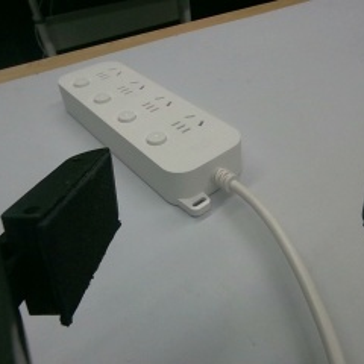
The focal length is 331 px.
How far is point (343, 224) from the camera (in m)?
0.217
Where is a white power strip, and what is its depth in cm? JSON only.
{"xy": [147, 132], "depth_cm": 24.9}
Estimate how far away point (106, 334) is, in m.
0.170
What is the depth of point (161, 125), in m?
0.256
